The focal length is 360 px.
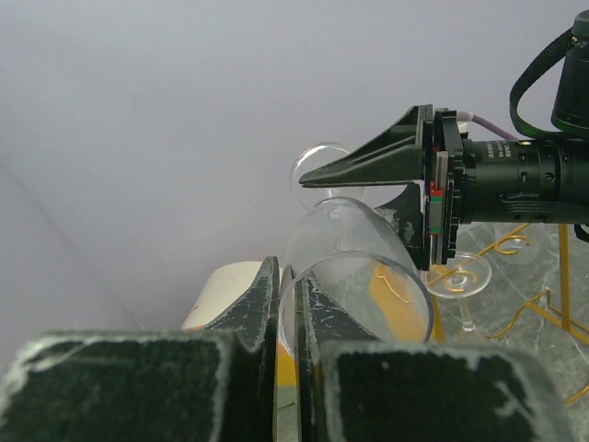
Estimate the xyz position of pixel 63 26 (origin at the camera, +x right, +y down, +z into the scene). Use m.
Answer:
(-0.342, -0.293, 0.531)

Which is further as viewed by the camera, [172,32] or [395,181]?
[172,32]

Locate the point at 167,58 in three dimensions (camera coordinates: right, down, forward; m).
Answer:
(-0.207, -0.270, 0.586)

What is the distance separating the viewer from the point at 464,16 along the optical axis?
694 mm

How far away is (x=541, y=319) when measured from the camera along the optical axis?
67.0cm

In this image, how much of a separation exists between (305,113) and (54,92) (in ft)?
1.374

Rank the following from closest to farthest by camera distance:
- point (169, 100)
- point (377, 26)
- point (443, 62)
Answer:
1. point (169, 100)
2. point (377, 26)
3. point (443, 62)

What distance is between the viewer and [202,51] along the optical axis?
0.595 meters

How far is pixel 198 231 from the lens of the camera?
73.4 cm

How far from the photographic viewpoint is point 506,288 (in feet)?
2.471

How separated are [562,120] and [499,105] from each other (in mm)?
702

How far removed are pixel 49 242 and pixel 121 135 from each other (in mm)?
218

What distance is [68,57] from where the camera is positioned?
0.548 m

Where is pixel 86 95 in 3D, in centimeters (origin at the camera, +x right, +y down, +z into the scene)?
(-33.3, -20.7, 57.6)

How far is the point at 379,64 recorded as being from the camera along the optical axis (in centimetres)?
69.0

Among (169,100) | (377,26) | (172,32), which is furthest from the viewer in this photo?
(377,26)

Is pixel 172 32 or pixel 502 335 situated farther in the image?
pixel 502 335

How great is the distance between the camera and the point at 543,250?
803 millimetres

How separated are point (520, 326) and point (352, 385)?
2.588 feet

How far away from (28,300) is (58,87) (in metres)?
0.327

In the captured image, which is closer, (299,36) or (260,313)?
(260,313)

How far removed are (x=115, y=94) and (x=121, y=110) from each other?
27 millimetres

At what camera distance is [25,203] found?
58.8 cm
